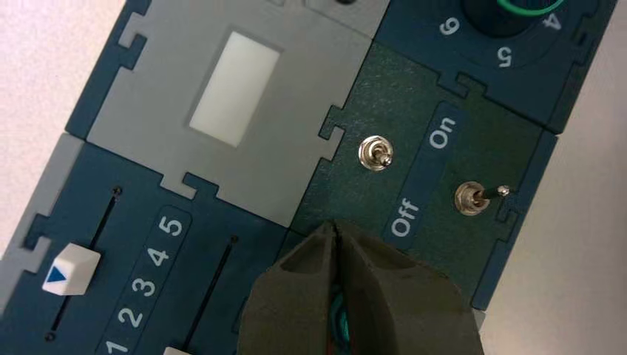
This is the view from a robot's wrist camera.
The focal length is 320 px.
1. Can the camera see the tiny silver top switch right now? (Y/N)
Y.
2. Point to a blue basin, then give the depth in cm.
No blue basin in view.
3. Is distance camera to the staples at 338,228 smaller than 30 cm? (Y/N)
Not in frame.
